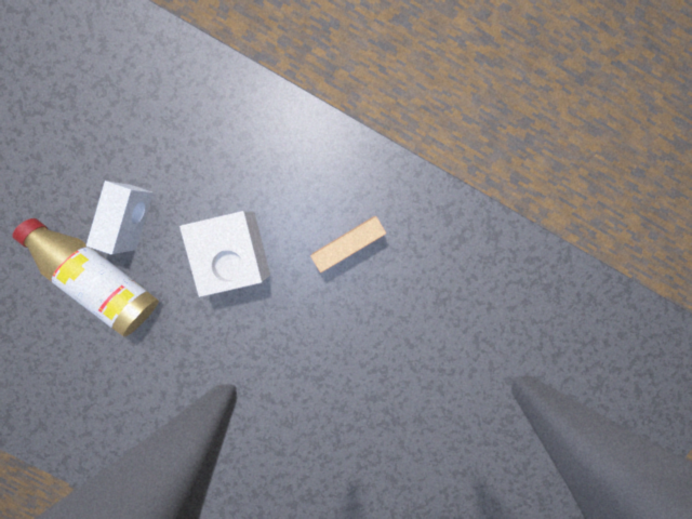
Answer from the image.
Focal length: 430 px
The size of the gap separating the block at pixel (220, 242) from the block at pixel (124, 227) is 5.8cm.
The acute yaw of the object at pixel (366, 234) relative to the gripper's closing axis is 30°.
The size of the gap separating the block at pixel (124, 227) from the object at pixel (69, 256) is 1.2cm.
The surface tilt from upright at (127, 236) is 0°.
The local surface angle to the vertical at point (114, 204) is 90°.
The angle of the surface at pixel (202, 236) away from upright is 90°.
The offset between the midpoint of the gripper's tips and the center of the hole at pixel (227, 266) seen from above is 12.7cm.
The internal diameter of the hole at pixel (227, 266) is 3.3cm.
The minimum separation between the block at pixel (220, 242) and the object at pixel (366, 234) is 5.4cm.
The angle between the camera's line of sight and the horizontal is 84°.
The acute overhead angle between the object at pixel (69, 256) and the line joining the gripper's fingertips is 41°.
